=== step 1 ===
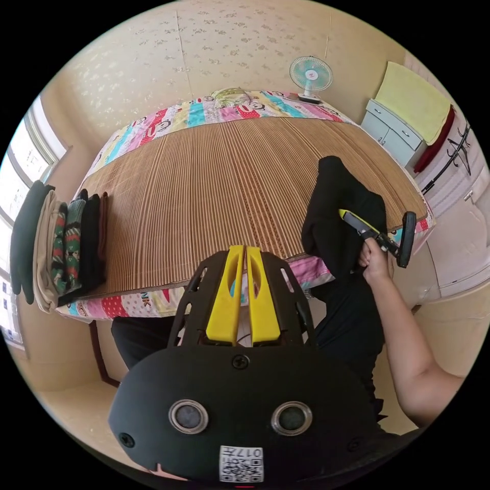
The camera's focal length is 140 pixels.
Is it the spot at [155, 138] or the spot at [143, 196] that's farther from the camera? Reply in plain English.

My answer is the spot at [155, 138].

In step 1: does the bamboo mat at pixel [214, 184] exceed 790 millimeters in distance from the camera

No

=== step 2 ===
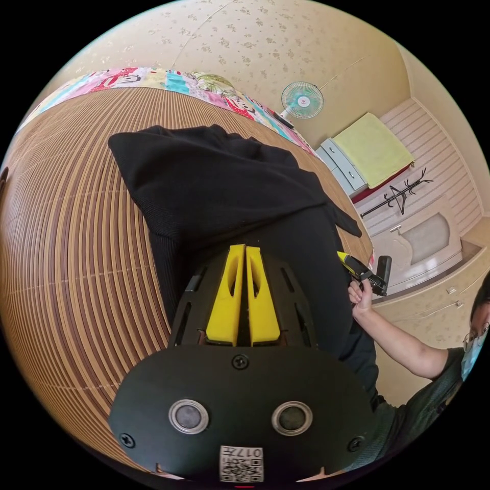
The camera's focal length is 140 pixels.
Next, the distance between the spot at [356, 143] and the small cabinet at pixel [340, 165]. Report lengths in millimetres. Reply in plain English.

Looks like 588 millimeters.

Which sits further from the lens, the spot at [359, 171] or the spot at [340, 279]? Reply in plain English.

the spot at [359, 171]

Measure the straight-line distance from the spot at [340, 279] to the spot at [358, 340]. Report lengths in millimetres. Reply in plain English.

My estimate is 285 millimeters.

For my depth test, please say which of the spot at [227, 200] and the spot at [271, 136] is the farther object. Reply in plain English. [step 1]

The spot at [271, 136], I'd say.

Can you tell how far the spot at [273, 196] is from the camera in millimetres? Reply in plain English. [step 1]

That's 477 millimeters.

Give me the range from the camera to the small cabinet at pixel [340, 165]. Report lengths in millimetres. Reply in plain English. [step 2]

Close to 1851 millimeters.

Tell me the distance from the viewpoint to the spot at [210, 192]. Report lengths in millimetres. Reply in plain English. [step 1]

I'd estimate 493 millimeters.

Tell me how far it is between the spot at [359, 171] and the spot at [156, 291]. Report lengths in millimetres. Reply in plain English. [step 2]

I'd say 2786 millimeters.

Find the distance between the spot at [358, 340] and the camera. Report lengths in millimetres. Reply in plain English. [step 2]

Somewhere near 377 millimeters.

